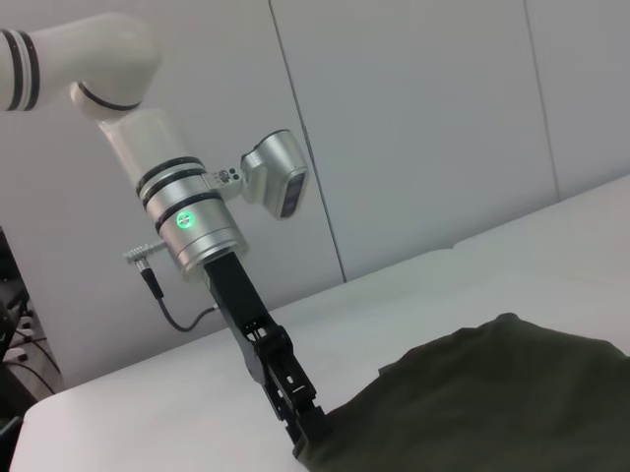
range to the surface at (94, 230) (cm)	75.9
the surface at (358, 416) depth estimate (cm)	47.8
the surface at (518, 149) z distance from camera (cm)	94.8
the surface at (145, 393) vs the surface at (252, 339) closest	surface at (252, 339)
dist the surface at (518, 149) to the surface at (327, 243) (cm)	34.5
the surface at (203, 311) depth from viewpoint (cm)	82.5
